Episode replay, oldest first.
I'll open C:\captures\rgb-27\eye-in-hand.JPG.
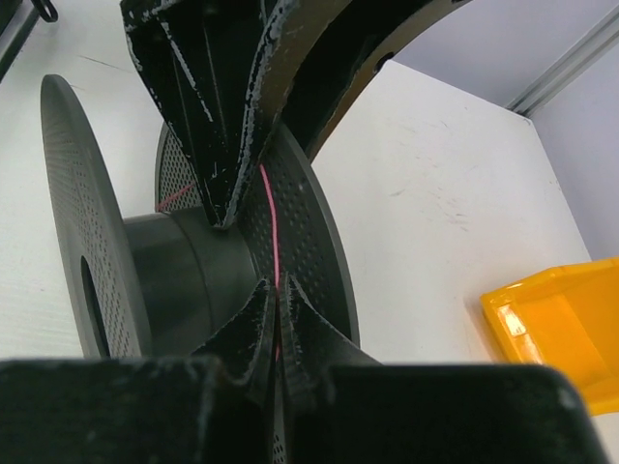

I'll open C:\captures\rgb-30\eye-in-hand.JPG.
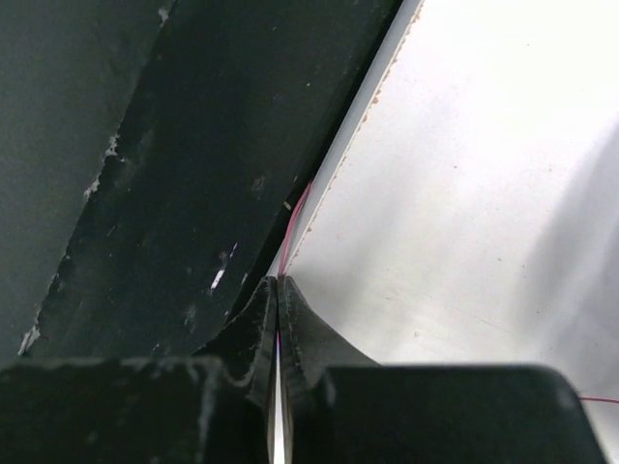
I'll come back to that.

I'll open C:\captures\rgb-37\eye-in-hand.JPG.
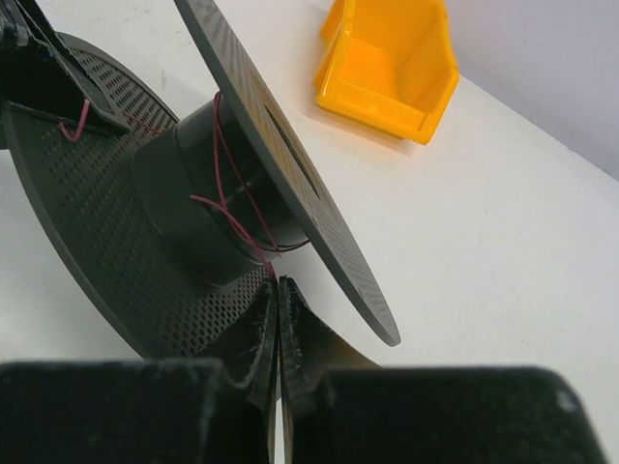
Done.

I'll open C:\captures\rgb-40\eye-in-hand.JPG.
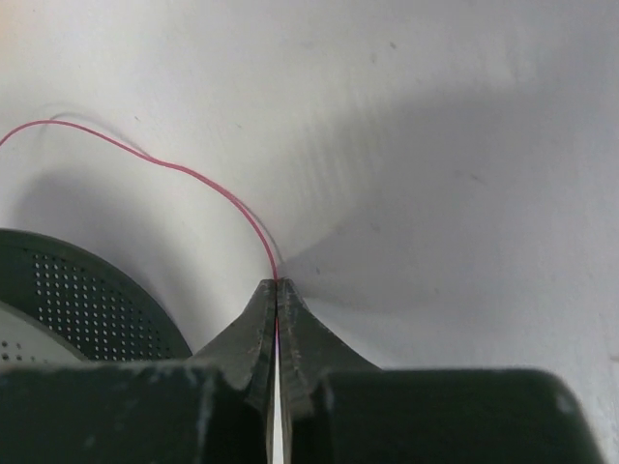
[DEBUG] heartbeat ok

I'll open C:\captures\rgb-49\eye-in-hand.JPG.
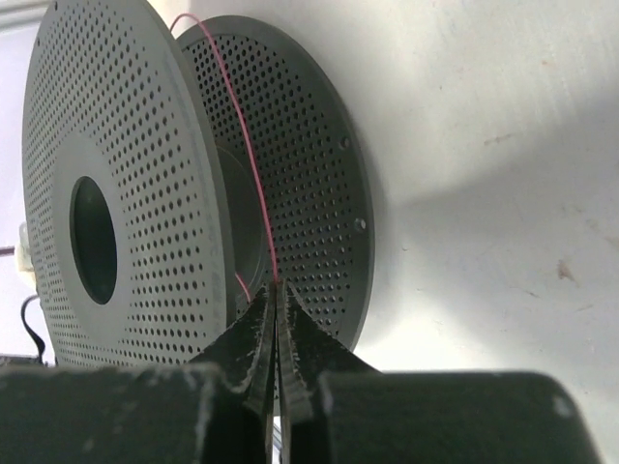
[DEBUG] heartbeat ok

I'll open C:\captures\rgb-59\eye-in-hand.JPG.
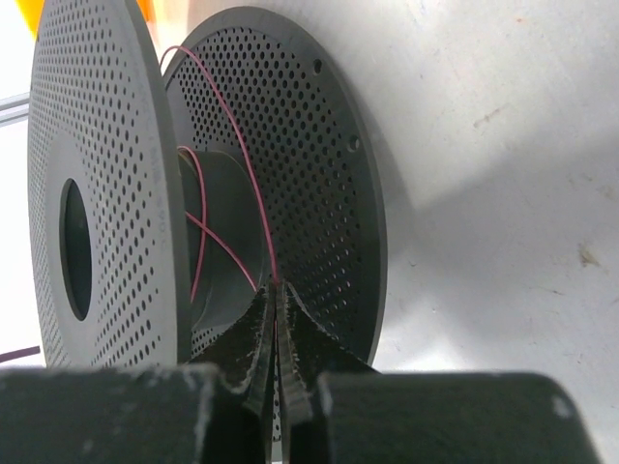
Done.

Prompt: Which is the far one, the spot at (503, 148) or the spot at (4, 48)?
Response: The spot at (4, 48)

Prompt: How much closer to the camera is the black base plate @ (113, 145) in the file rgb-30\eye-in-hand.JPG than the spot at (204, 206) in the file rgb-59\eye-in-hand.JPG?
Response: 5.1 cm

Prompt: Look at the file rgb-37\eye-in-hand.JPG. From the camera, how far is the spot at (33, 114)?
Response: 12.2 cm

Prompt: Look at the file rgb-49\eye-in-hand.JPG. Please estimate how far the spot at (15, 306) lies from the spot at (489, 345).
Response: 69.6 cm

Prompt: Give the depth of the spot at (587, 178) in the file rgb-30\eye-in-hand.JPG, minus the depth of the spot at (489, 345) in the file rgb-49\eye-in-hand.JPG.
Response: 4.2 cm

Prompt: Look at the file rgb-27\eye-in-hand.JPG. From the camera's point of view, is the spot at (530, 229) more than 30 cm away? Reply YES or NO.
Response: YES

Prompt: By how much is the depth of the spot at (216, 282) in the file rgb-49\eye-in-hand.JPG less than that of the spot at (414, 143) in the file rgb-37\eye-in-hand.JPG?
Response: 34.3 cm

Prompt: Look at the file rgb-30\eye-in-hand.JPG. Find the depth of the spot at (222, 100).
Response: 13.4 cm

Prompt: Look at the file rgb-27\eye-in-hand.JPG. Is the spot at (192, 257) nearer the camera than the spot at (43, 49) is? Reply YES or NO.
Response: YES

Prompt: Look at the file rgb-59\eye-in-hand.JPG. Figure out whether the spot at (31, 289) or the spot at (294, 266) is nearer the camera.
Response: The spot at (294, 266)

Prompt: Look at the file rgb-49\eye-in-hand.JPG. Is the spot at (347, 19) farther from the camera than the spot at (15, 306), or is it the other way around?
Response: The spot at (15, 306)

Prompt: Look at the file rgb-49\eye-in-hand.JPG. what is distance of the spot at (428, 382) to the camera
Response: 3.1 cm

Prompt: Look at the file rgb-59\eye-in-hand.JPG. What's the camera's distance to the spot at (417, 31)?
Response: 10.3 cm

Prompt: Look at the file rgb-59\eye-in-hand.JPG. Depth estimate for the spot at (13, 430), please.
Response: 2.7 cm

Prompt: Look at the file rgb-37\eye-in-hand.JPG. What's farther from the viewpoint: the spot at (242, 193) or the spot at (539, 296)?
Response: The spot at (539, 296)

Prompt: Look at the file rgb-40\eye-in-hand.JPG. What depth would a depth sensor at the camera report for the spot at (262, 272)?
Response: 15.3 cm

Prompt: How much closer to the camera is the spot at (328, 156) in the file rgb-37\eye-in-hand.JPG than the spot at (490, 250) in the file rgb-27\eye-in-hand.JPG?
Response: 10.0 cm

